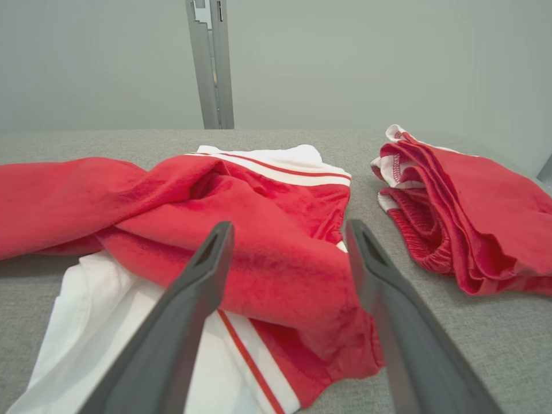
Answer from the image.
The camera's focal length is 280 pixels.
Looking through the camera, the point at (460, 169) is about 23 cm away.
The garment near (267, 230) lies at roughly 15 cm from the camera.
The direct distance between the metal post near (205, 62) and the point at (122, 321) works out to 59 cm.
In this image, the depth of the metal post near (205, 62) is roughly 61 cm.
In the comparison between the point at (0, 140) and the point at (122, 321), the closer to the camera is the point at (122, 321).
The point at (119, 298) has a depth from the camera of 17 cm.
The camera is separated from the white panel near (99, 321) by 16 cm.
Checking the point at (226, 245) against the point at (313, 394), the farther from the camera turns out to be the point at (313, 394).
